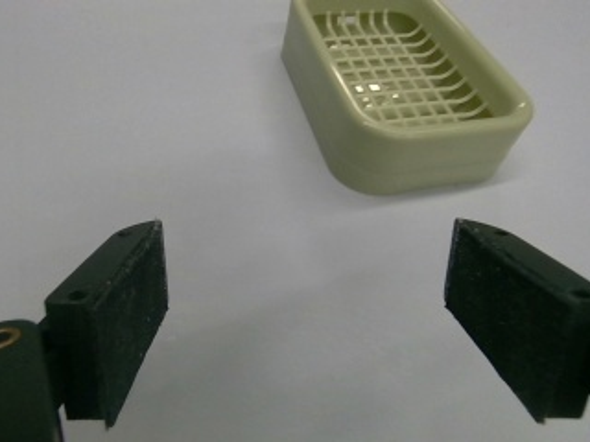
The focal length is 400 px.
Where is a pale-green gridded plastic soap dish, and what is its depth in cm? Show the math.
Location: (415, 105)
Opposite edges: (299, 97), (526, 97)
Span in the image = 526 − 299 = 227 px
Physical span ≈ 10.3 cm
Depth = focal length × physical span / span in the image = 400 × 10.3 / 227 = 18.1 cm
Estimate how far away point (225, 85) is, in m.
0.216
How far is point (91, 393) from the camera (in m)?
0.067
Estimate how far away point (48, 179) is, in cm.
16.9
